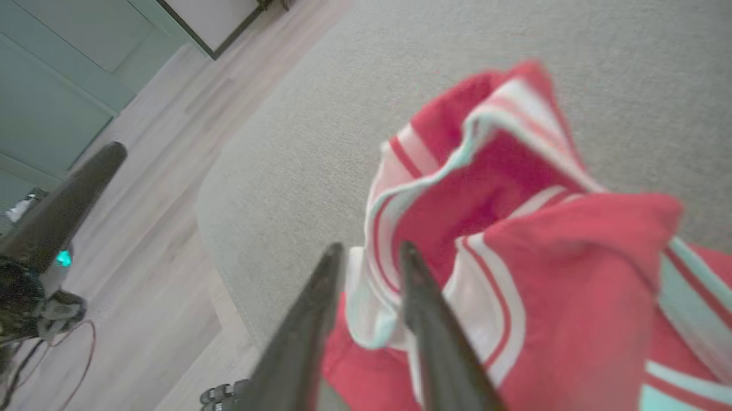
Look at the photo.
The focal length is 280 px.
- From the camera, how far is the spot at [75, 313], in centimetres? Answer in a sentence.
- Measured from the camera, the spot at [75, 313] is 17.3 cm away.
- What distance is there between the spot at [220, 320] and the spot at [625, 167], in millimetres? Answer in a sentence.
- The segment joining the spot at [220, 320] and the spot at [625, 167] has a length of 881 mm.
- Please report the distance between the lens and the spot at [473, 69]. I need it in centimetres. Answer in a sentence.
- The z-distance from the camera to the spot at [473, 69] is 22.0 cm.
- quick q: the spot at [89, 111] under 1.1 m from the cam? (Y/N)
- N
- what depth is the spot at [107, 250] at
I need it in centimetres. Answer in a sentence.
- Along the camera's viewing axis, the spot at [107, 250] is 134.4 cm out.
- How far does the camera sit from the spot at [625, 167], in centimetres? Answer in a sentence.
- Seen from the camera, the spot at [625, 167] lies at a depth of 14.0 cm.
